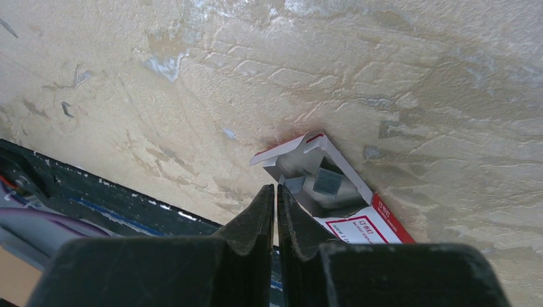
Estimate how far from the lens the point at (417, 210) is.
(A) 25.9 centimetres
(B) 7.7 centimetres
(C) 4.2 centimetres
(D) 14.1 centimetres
D
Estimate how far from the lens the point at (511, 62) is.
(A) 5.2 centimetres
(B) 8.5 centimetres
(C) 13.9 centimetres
B
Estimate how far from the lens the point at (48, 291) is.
3.1 centimetres
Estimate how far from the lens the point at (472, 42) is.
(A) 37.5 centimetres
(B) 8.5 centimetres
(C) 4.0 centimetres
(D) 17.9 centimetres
B
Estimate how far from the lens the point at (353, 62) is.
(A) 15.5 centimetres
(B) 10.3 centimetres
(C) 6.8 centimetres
B
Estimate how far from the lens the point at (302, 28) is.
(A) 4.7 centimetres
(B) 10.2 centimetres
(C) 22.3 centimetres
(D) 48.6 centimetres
B
